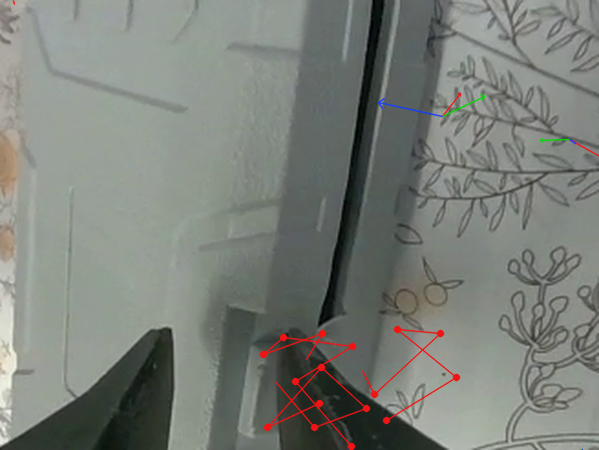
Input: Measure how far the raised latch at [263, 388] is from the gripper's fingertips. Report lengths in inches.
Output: Distance is 0.9 in.
